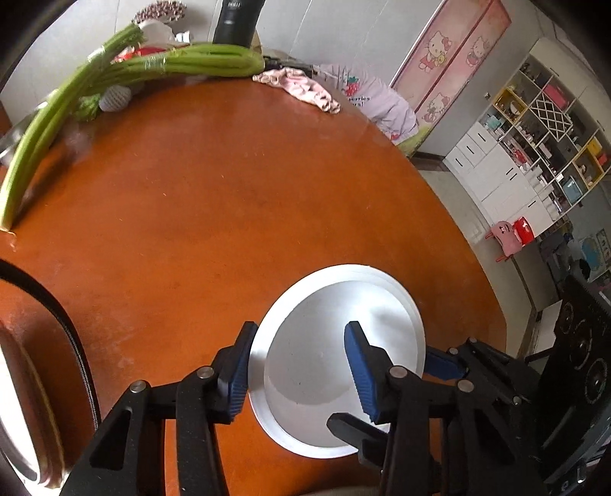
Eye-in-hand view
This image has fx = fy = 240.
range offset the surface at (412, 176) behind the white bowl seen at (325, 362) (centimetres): 22.0
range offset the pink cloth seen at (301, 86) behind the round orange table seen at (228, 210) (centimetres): 16.4
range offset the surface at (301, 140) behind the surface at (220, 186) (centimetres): 8.2
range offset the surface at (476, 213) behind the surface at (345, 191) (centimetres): 190.9
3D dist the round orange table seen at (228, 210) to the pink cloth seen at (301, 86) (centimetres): 36.2
